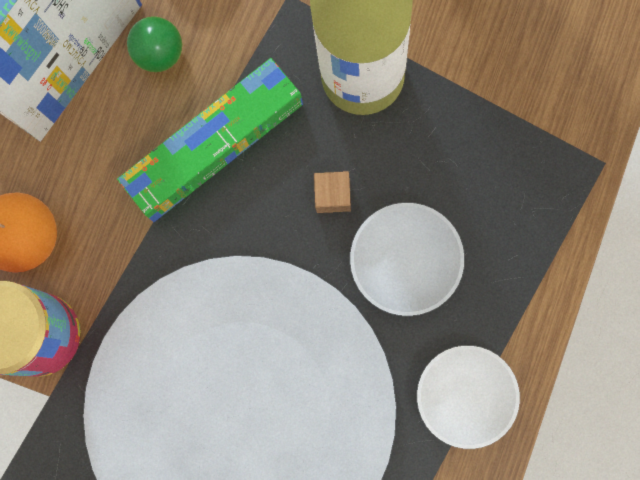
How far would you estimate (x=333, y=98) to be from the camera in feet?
3.089

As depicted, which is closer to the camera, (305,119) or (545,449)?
(305,119)

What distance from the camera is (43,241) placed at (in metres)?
0.905

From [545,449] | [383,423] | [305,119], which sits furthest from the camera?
[545,449]

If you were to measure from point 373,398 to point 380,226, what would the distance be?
149 mm

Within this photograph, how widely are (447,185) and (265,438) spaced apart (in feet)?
0.902

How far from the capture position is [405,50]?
2.783 ft

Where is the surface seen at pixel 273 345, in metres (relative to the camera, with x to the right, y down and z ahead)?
(-0.041, 0.093, 0.925)

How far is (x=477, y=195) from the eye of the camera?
3.085 feet

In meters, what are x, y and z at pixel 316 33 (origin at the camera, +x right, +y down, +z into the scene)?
(-0.003, -0.158, 0.807)

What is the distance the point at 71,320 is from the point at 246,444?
0.186 m

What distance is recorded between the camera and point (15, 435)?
1.728 metres

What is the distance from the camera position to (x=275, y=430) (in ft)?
3.000

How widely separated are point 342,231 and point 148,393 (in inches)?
8.75

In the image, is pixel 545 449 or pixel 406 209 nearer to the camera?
pixel 406 209

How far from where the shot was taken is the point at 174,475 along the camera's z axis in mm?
912

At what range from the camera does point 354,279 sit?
0.906m
